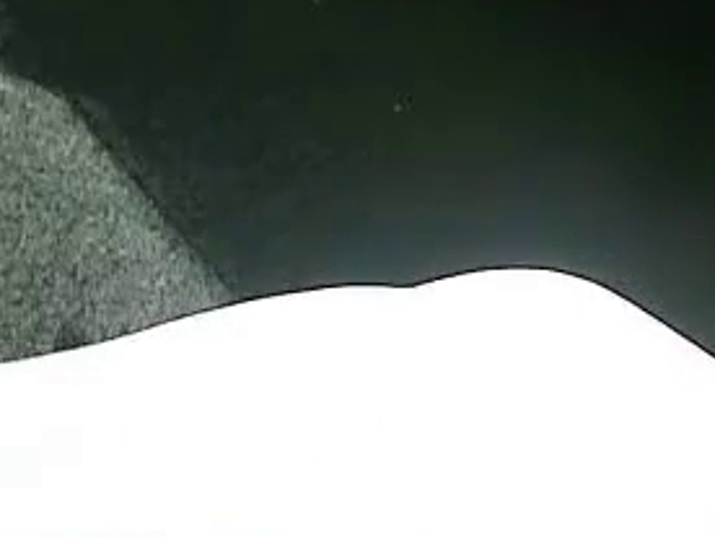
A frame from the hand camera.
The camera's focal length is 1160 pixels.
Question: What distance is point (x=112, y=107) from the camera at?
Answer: 11.3 inches

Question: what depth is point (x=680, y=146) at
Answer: 11.0 inches

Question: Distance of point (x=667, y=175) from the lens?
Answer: 10.9 inches

